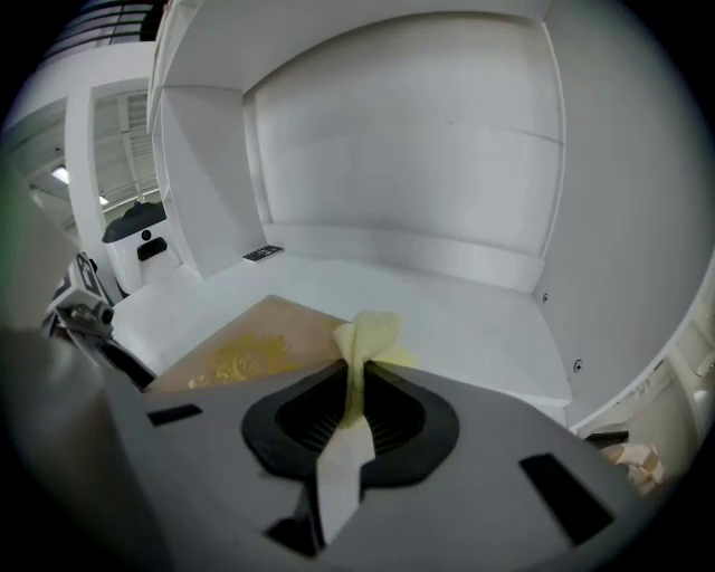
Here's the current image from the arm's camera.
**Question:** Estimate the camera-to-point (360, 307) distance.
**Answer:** approx. 0.230 m

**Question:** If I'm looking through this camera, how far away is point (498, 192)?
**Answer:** approx. 0.208 m

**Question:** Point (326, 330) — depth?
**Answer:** approx. 0.151 m

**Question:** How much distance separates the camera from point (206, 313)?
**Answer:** approx. 0.242 m

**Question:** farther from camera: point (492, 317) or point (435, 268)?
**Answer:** point (435, 268)

